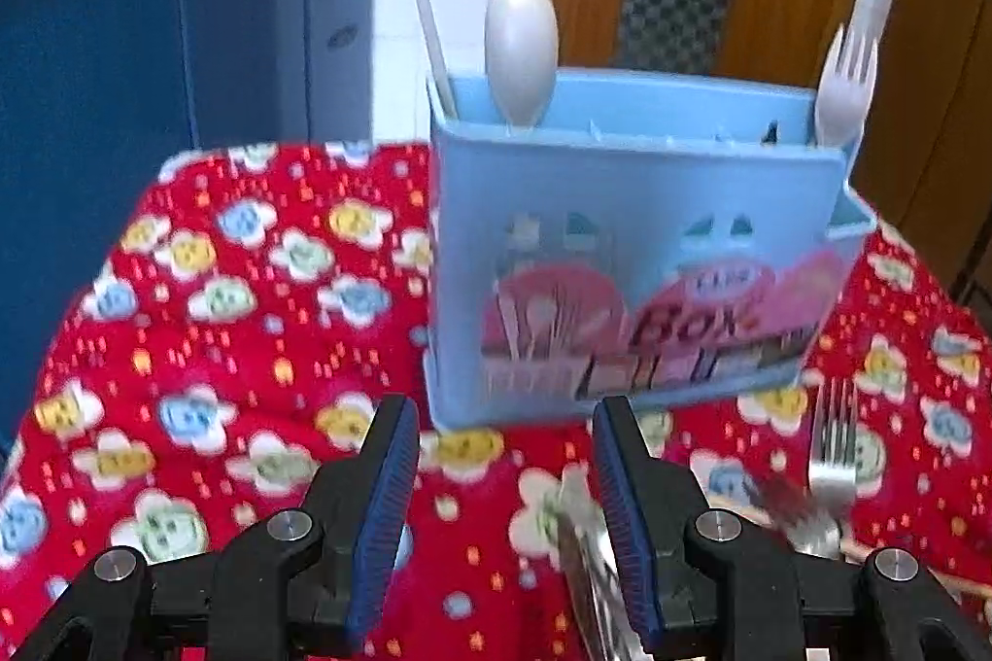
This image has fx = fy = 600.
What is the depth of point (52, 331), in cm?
48.8
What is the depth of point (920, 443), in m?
0.243
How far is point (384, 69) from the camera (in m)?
1.461
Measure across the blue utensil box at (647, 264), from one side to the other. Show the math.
Real span ≈ 14.1 cm
Edges: (635, 73), (656, 406)
Span in pixels = sqrt((656 - 635)^2 + (406 - 73)^2) = 334 px
